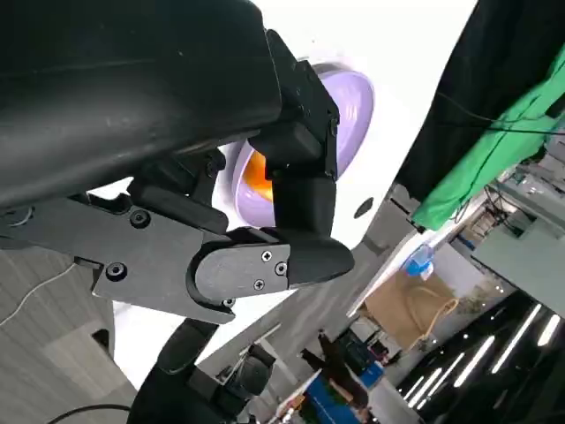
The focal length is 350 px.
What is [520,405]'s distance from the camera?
381.1 cm

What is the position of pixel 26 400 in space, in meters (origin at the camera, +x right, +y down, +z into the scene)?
(-1.125, 0.810, 1.482)

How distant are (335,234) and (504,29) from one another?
0.46 m

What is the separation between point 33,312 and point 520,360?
206.43 inches

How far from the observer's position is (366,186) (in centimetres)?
64.9

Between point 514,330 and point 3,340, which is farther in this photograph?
point 514,330

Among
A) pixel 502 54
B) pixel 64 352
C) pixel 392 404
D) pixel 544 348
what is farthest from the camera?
pixel 392 404

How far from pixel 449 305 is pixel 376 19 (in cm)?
121.6

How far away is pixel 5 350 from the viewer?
3.966ft

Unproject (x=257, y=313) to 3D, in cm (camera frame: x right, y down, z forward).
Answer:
(-5.9, 19.8, 68.9)

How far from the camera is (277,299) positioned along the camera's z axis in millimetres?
721

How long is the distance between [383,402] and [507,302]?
7.868ft

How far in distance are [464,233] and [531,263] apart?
5.22 m

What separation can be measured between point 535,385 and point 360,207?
456.5 centimetres

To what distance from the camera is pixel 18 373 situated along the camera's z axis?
1335 millimetres

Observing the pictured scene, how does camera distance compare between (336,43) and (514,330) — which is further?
(514,330)

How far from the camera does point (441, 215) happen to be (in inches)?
35.22

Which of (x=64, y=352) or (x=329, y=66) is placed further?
(x=64, y=352)

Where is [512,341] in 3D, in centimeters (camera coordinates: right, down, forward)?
(300.6, 171.6, 458.9)

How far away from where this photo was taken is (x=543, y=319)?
454.9 centimetres

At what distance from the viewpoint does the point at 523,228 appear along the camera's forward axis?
1.26 m

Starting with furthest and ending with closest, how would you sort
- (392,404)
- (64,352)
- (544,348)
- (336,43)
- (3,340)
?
(392,404), (544,348), (64,352), (3,340), (336,43)

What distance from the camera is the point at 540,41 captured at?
56.4 centimetres
